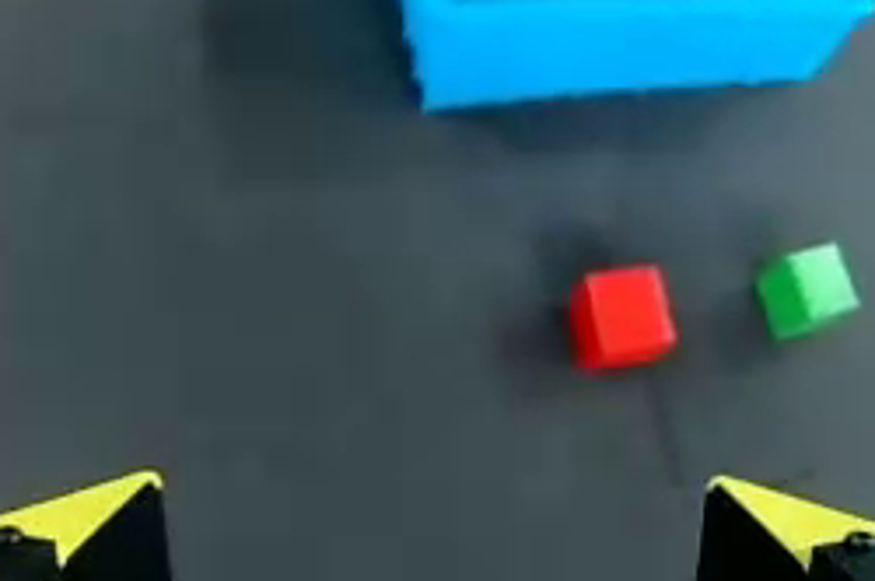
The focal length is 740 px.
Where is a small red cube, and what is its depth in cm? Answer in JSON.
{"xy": [614, 309], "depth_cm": 26.9}
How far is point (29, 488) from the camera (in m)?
0.233
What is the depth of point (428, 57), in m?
0.295
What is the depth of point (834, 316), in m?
0.286
